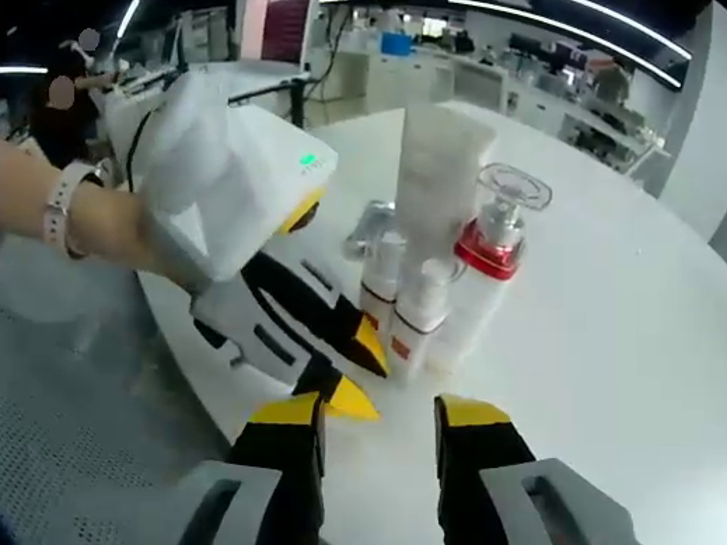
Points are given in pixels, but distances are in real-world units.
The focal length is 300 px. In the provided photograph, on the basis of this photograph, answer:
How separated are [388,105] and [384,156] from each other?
8.210ft

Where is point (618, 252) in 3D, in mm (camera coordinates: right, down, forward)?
(438, -32, 372)

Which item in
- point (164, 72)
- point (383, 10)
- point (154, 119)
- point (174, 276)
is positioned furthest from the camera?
point (383, 10)

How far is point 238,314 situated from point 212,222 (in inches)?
2.03

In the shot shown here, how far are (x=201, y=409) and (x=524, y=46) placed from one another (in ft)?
17.680

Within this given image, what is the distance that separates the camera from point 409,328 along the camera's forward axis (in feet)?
0.566

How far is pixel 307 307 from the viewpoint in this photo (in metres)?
0.181

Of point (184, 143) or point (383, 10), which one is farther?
point (383, 10)

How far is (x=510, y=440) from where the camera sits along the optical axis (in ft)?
0.232

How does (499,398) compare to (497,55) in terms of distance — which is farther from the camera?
(497,55)

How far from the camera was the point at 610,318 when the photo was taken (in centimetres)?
27.5

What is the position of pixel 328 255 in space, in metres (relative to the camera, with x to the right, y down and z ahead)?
(-0.038, -0.018, 0.324)

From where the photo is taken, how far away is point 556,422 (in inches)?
7.64

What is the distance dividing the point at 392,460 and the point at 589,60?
5154 millimetres

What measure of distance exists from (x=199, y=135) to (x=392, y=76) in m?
2.903

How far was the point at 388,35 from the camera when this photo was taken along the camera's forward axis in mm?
2244

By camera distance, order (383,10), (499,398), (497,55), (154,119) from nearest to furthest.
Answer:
(154,119) < (499,398) < (383,10) < (497,55)

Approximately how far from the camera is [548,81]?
257.1 centimetres

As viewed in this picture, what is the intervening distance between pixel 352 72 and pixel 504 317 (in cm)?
372.7

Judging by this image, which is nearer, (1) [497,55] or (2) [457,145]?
(2) [457,145]

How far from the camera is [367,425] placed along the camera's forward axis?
20.1 centimetres

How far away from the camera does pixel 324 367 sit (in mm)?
151

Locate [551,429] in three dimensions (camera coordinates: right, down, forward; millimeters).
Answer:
(158, 136, 191)
